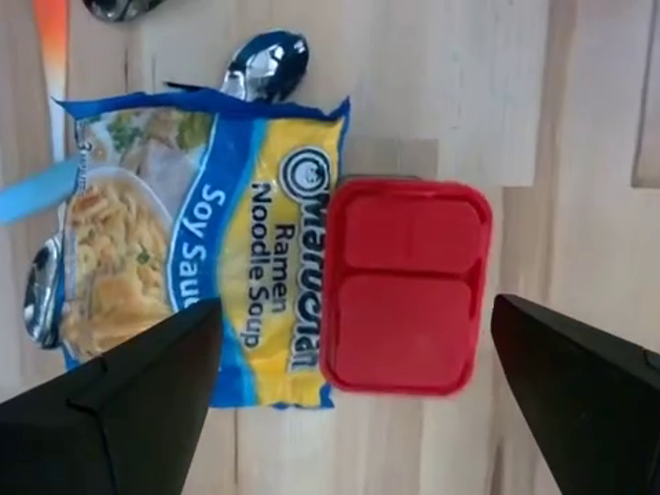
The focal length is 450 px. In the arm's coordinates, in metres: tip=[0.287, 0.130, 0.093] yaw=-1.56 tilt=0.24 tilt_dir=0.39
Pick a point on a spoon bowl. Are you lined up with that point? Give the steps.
Spoon bowl: pixel (267, 62)
Spot straight below the gripper: (369, 295)
Offset right in the picture ~ -0.045 m
Offset up in the picture ~ 0.084 m
Picture right, in the arm's axes = (cos(yaw), sin(yaw)) = (cos(-1.56), sin(-1.56)) = (0.011, -1.000)
Picture up, in the arm's axes = (-sin(yaw), cos(yaw)) = (1.000, 0.011)
Move = offset right * picture right + offset up * picture up = -0.045 * (0.011, -1.000) + 0.084 * (1.000, 0.011) = (0.084, 0.046) m
Goal = tip + move = (0.287, 0.130) + (0.084, 0.046) = (0.371, 0.176) m
Distance to move = sqrt(0.084**2 + 0.046**2) = 0.096 m
Lined up (within 0.02 m)? 0.096 >= 0.02, so no
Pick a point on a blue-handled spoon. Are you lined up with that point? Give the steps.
Blue-handled spoon: pixel (41, 261)
Spot straight below the gripper: (369, 295)
Offset right in the picture ~ -0.147 m
Offset up in the picture ~ -0.001 m
Picture right, in the arm's axes = (cos(yaw), sin(yaw)) = (cos(-1.56), sin(-1.56)) = (0.011, -1.000)
Picture up, in the arm's axes = (-sin(yaw), cos(yaw)) = (1.000, 0.011)
Move = offset right * picture right + offset up * picture up = -0.147 * (0.011, -1.000) + (-0.001) * (1.000, 0.011) = (-0.003, 0.147) m
Goal = tip + move = (0.287, 0.130) + (-0.003, 0.147) = (0.284, 0.277) m
Distance to move = sqrt((-0.003)**2 + 0.147**2) = 0.147 m
Lined up (within 0.02 m)? 0.147 >= 0.02, so no
